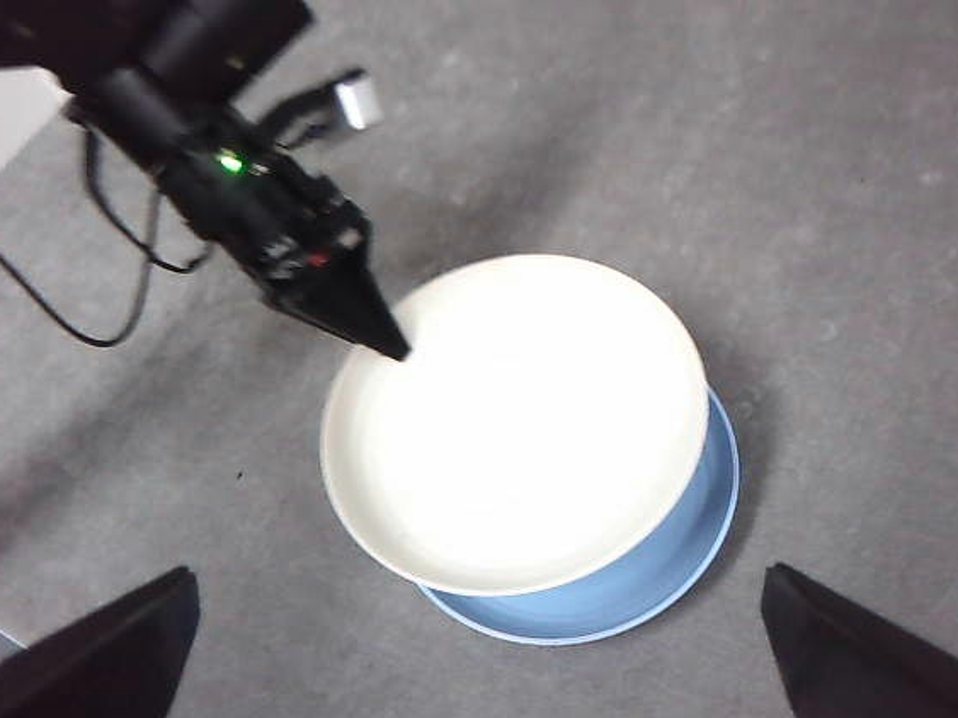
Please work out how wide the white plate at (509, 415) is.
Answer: approx. 19.5 cm
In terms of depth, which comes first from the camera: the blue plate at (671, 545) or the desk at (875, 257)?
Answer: the blue plate
